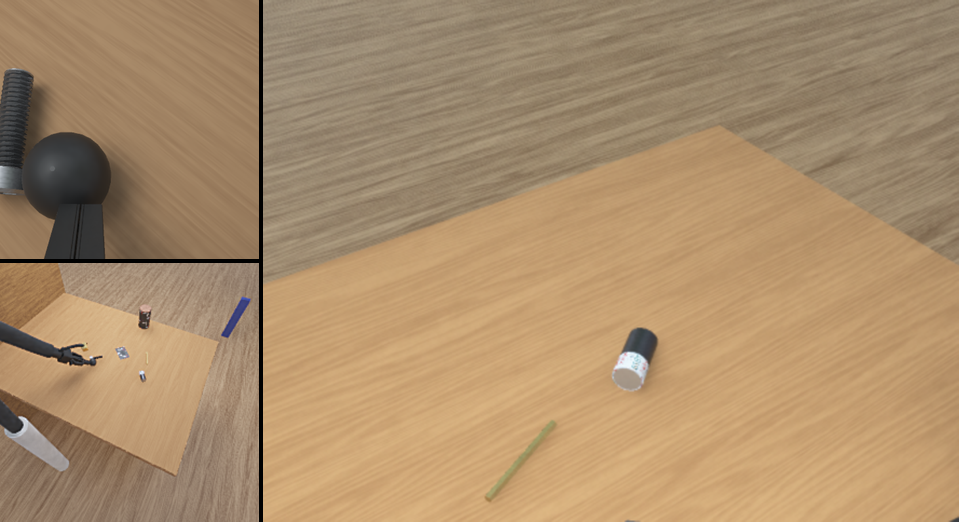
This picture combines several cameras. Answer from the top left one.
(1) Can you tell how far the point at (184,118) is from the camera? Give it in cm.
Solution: Maybe 16 centimeters.
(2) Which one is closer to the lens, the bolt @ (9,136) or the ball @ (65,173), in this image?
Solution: The nearer one is the ball.
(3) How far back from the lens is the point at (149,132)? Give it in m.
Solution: Its depth is about 0.16 meters.
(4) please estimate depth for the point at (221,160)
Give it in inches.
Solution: Depth: 6 inches.
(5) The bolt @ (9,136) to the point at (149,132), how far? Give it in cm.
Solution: About 7 centimeters, straight-line.
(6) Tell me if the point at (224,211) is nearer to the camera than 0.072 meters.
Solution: No
